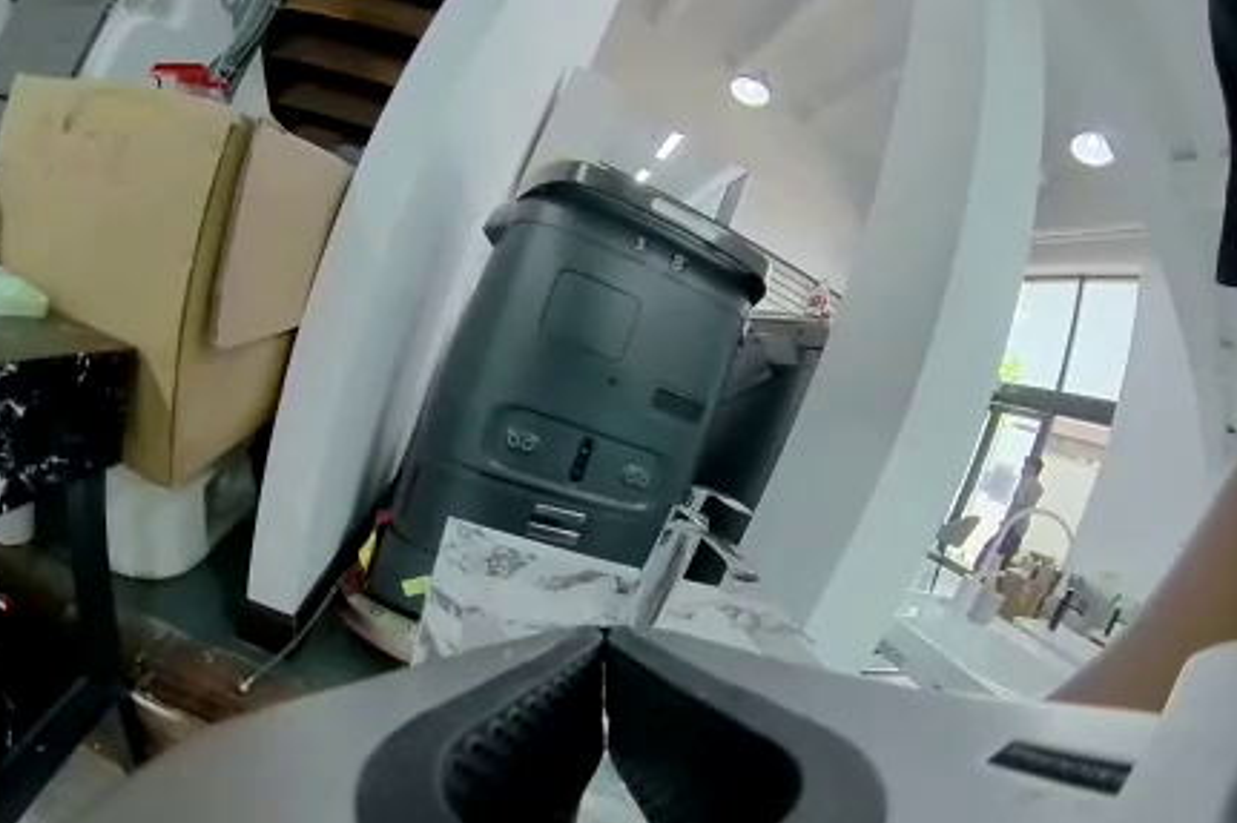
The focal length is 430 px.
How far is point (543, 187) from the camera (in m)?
0.697
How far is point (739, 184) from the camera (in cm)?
491.1
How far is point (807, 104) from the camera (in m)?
4.553
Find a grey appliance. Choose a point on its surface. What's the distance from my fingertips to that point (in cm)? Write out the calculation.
Where the fingertips would meet: pixel (627, 613), depth ≈ 11.0 cm
Grey appliance: pixel (584, 394), depth ≈ 76.4 cm
Ahead = object depth − fingertip depth = 76.4 − 11.0 = 65.4 cm
Right of the fingertips ≈ -3.3 cm
Down from the fingertips ≈ -8.9 cm
Total distance = √(ahead² + right² + down²) = √(65.4² + (-3.3)² + (-8.9)²) = 66.1 cm
